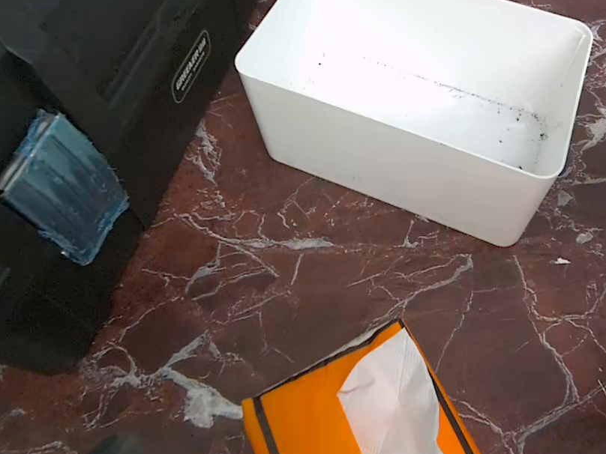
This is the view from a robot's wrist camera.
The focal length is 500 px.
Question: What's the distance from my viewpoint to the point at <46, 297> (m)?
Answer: That's 0.287 meters.

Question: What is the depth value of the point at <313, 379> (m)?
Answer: 0.251 meters, roughly.

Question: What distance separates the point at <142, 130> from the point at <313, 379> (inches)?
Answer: Approximately 7.3 inches.

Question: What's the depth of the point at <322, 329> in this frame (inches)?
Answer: I'd say 13.4 inches.

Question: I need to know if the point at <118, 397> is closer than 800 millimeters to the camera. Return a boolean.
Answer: true

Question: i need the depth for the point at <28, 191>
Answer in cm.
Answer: It's 25.3 centimeters away.

